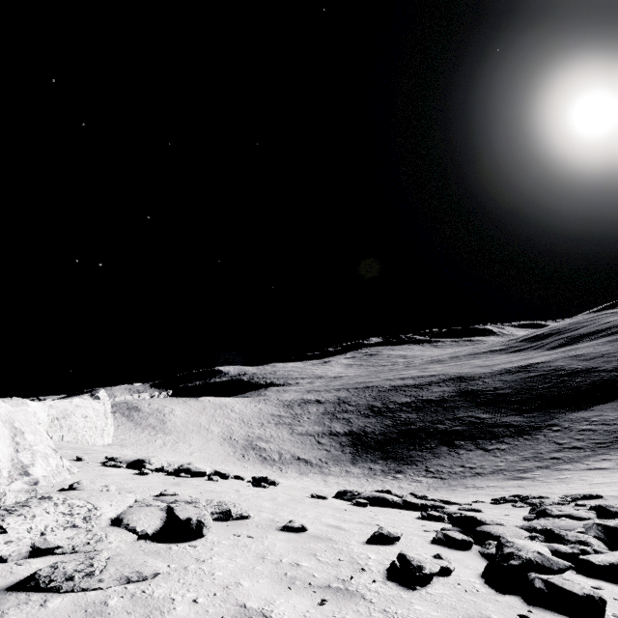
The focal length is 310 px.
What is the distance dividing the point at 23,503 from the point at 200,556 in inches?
94.0

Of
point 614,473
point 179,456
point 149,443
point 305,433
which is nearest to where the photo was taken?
point 614,473

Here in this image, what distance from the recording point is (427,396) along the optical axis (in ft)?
261

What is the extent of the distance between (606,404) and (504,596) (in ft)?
198

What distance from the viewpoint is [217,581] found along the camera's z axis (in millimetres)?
3166

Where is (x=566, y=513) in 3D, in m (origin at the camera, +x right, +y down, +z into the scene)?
(7.05, 5.59, 8.46)

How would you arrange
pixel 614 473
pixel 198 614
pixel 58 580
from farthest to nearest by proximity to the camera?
1. pixel 614 473
2. pixel 58 580
3. pixel 198 614

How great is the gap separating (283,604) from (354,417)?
75347 mm

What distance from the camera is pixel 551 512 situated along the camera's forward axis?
8.78 metres

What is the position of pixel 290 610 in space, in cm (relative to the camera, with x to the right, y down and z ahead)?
(-17, 266, 272)

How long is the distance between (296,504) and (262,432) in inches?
2422

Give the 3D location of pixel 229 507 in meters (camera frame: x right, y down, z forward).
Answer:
(-1.53, 3.82, 5.95)

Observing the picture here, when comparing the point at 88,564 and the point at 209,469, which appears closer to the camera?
the point at 88,564

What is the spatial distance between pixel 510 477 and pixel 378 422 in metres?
38.0

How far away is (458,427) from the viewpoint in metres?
55.1

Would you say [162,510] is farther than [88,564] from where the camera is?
Yes

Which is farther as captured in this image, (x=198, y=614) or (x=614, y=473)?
(x=614, y=473)

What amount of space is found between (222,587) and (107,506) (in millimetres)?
2879

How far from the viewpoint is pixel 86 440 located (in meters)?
38.3

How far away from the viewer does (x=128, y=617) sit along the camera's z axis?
7.85ft

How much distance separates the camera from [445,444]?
4938cm

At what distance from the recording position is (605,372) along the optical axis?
188 ft

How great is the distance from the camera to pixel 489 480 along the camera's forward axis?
32219 millimetres
